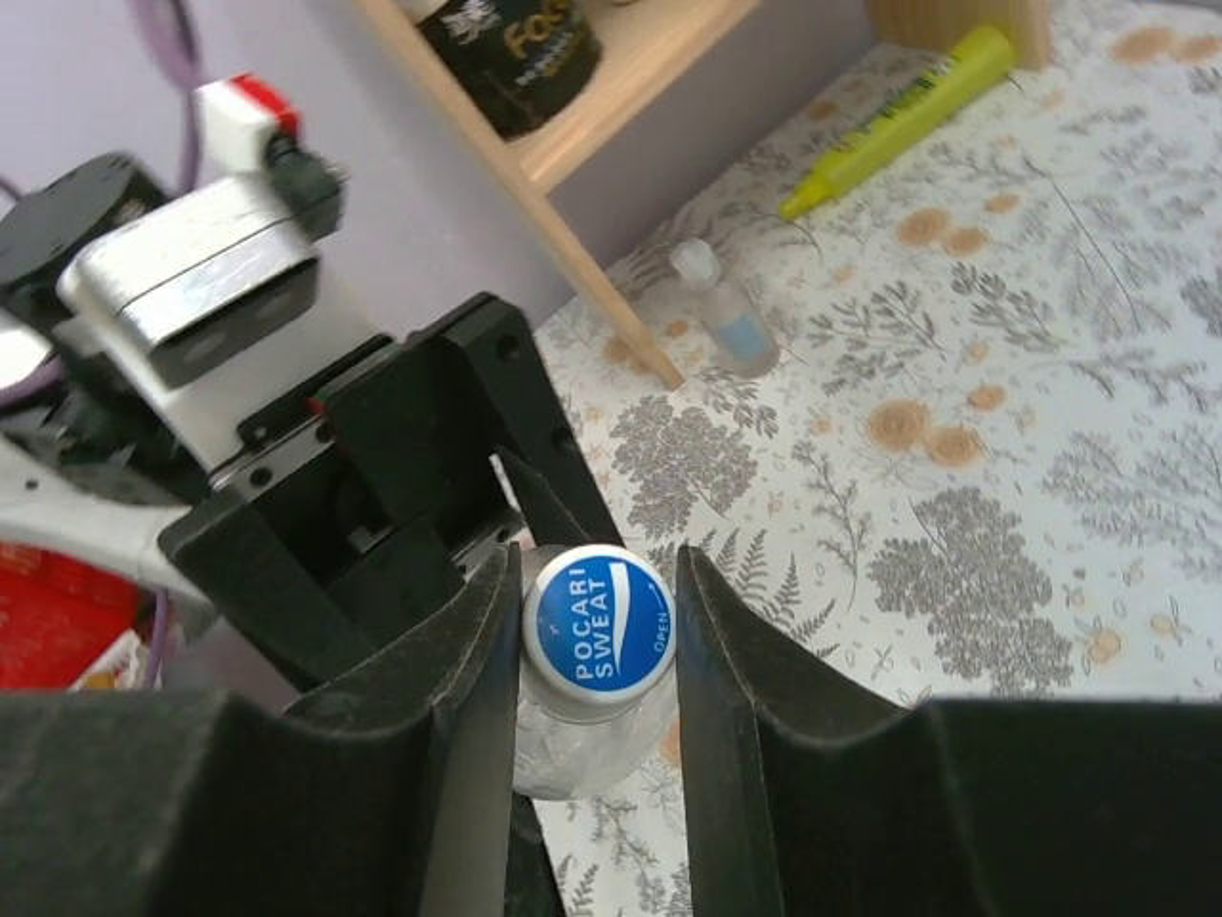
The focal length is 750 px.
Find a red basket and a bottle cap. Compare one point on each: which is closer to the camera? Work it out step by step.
Red basket: pixel (65, 610), depth: about 81.6 cm
Bottle cap: pixel (694, 256), depth: about 50.8 cm
Depths: 50.8 < 81.6
Answer: bottle cap
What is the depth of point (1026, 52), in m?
0.59
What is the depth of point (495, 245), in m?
0.74
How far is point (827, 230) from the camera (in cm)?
62.2
